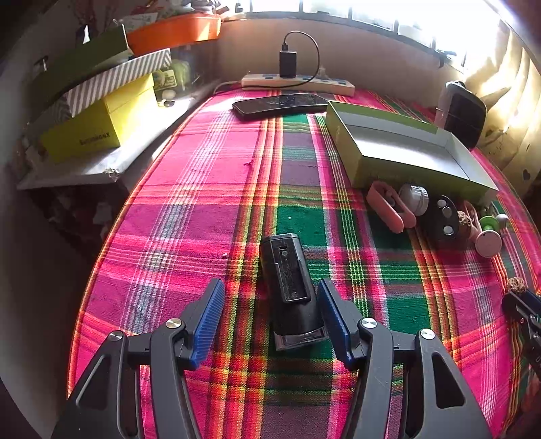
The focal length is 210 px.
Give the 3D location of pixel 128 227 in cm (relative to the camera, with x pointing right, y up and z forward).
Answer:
(-12.6, 0.2, 15.4)

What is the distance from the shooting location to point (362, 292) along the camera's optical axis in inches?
4.78

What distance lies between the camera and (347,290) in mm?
123

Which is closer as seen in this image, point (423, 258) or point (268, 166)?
point (423, 258)

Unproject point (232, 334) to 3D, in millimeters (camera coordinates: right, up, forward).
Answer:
(-22, -60, 107)

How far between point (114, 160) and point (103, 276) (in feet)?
0.649

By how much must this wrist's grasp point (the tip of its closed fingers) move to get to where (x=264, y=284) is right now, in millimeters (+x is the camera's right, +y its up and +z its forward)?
(-4, 1, -3)

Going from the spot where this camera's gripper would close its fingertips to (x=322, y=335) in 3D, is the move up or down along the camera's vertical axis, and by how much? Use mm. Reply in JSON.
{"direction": "down", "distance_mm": 22}

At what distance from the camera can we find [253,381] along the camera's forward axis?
9.1 centimetres

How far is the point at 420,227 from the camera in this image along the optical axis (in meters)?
0.153

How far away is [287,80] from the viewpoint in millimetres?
365

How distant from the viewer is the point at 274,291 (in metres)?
0.109

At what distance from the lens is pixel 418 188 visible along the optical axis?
0.142 meters

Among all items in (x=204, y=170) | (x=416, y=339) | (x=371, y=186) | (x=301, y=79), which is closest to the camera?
(x=416, y=339)

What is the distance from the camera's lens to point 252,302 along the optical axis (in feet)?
0.391

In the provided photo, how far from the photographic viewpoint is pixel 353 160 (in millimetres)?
169

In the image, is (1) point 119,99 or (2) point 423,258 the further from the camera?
(1) point 119,99

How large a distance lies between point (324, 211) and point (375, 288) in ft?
0.236

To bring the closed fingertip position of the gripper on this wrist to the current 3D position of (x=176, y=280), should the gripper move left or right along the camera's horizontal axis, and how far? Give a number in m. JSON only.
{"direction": "left", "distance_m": 0.063}

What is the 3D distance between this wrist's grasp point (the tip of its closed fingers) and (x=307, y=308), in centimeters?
3.5

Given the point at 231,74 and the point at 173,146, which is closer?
the point at 173,146

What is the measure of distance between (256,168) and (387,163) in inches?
4.80

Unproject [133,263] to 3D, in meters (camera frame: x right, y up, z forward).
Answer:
(-0.105, -0.026, 0.134)

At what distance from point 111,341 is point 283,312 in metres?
0.084

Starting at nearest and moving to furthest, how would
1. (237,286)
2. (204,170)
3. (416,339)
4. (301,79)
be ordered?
(416,339)
(237,286)
(204,170)
(301,79)

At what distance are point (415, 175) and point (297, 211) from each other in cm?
12.1
